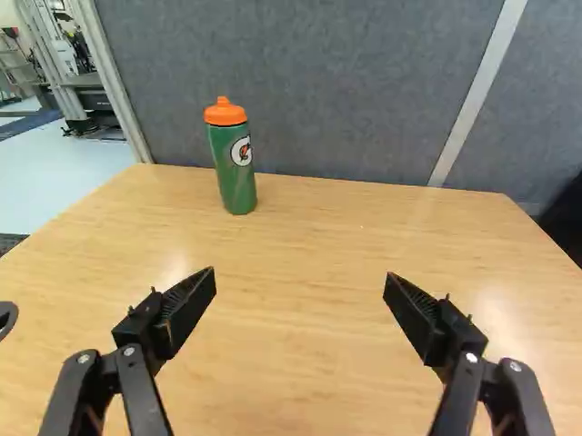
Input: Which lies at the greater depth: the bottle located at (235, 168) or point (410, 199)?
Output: Point (410, 199)
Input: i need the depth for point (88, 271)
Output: 357 millimeters
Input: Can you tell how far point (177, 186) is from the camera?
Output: 558 millimeters
